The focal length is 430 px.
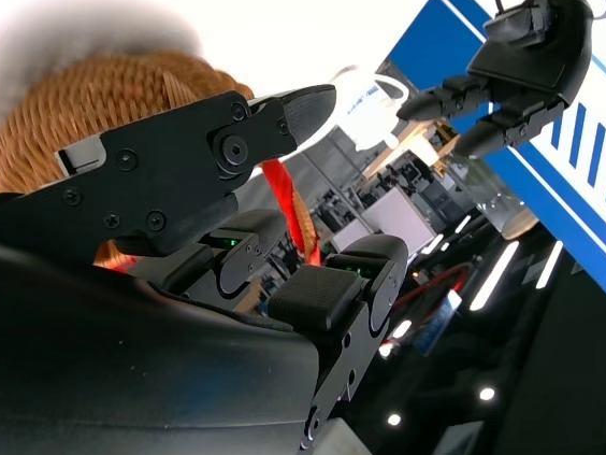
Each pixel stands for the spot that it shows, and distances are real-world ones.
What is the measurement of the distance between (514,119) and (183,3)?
0.255 metres

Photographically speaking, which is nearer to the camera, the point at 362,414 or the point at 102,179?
the point at 102,179

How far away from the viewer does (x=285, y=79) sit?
1.630ft

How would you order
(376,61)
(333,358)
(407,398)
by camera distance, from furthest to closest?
(407,398)
(376,61)
(333,358)

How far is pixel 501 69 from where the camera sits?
343 millimetres

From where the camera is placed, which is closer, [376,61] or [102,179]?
[102,179]

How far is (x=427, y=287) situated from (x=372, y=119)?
15.231 feet

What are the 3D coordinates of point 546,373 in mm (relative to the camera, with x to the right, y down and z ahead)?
(1621, 975, 2744)

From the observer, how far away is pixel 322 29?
45.6 centimetres

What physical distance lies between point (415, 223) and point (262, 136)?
5.093 ft

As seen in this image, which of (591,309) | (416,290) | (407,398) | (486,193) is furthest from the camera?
(416,290)

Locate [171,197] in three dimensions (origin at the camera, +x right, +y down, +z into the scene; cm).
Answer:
(-2.5, -0.6, 8.0)

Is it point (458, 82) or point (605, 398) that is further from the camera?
point (605, 398)

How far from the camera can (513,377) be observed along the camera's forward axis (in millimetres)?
2943

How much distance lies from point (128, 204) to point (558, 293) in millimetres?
3942

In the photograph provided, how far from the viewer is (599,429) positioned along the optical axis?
217.1 cm

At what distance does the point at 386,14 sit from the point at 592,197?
31.63 inches

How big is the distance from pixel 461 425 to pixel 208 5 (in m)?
3.252

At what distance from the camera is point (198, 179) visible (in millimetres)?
85

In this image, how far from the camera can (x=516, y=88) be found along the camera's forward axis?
0.343m

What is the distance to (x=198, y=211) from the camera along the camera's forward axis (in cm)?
8.5

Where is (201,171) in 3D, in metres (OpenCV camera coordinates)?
(-0.020, -0.011, 0.085)

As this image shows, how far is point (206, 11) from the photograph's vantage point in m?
0.305
